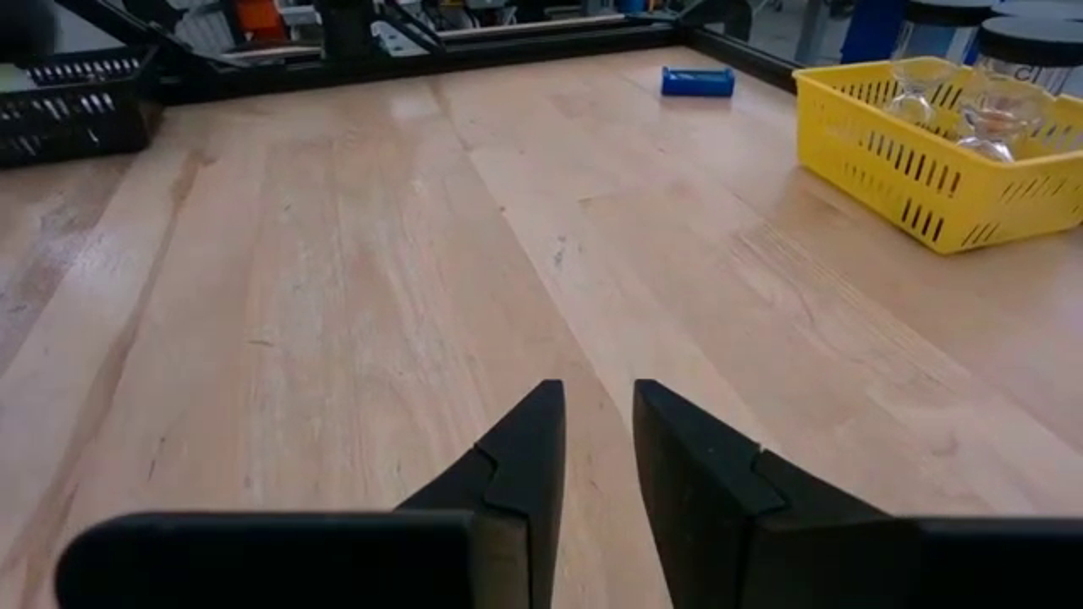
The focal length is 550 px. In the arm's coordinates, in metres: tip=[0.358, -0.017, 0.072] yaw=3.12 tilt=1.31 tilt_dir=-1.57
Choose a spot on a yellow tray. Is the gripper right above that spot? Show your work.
Yellow tray: pixel (968, 202)
Spot straight below the gripper: (600, 596)
Gap right in the picture: about 0.187 m
Gap up in the picture: about 0.162 m
Picture right, in the arm's axes = (cos(yaw), sin(yaw)) = (cos(3.12), sin(3.12)) = (-1.000, 0.022)
Picture up, in the arm's axes = (-sin(yaw), cos(yaw)) = (-0.022, -1.000)
Move = gap right * picture right + gap up * picture up = 0.187 * (-1.000, 0.022) + 0.162 * (-0.022, -1.000) = (-0.191, -0.158) m
Goal = tip + move = (0.358, -0.017) + (-0.191, -0.158) = (0.167, -0.175) m
Length of the move = sqrt((-0.191)^2 + (-0.158)^2) = 0.248 m
Lined up (within 0.02 m)? 0.248 >= 0.02, so no
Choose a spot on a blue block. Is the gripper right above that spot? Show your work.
Blue block: pixel (704, 83)
Spot straight below the gripper: (600, 596)
Gap right in the picture: about 0.121 m
Gap up in the picture: about 0.422 m
Picture right, in the arm's axes = (cos(yaw), sin(yaw)) = (cos(3.12), sin(3.12)) = (-1.000, 0.022)
Picture up, in the arm's axes = (-sin(yaw), cos(yaw)) = (-0.022, -1.000)
Move = gap right * picture right + gap up * picture up = 0.121 * (-1.000, 0.022) + 0.422 * (-0.022, -1.000) = (-0.130, -0.419) m
Goal = tip + move = (0.358, -0.017) + (-0.130, -0.419) = (0.228, -0.436) m
Length of the move = sqrt((-0.130)^2 + (-0.419)^2) = 0.439 m
Lined up (within 0.02 m)? 0.439 >= 0.02, so no
